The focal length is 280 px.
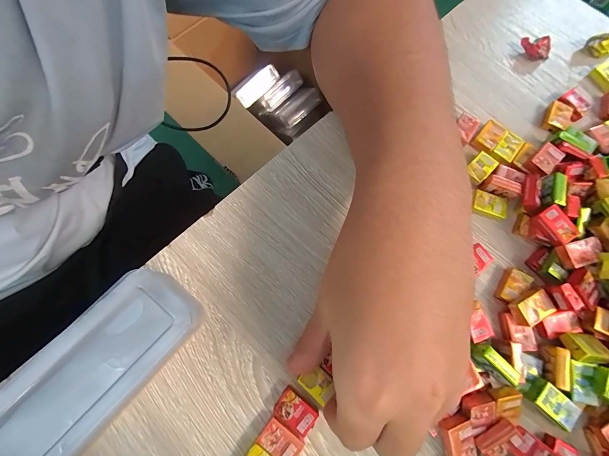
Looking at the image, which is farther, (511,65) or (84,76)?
(511,65)

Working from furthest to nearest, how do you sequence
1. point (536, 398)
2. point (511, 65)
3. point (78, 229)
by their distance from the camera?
point (78, 229) → point (511, 65) → point (536, 398)

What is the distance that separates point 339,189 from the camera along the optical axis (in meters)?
0.23

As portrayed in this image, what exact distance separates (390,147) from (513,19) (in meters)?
0.29

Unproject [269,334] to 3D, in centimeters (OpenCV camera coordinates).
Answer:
(-2.5, 7.5, 19.4)

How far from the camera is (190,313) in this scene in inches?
6.99

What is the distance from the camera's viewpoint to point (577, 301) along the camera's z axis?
7.13 inches

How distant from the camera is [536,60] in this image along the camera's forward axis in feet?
0.87

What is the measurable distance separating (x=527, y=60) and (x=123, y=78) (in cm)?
36.6

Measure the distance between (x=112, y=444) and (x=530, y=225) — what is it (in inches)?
12.71

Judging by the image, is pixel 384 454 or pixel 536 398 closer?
pixel 384 454

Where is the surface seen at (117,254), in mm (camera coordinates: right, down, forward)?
(-242, 34, 358)

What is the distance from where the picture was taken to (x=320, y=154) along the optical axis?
0.24 metres

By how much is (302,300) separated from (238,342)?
0.172ft

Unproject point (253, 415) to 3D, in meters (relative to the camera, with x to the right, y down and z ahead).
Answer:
(-0.033, 0.122, 0.180)

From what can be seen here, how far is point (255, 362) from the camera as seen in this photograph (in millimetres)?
188

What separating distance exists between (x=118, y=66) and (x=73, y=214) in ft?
0.62

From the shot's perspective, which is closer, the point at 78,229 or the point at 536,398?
the point at 536,398

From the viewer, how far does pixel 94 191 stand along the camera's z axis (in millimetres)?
325

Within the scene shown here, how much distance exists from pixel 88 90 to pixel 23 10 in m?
0.06

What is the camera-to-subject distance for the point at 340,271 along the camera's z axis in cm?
13.7

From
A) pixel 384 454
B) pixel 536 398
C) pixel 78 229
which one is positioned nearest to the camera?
pixel 384 454

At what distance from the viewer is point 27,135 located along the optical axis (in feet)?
0.67
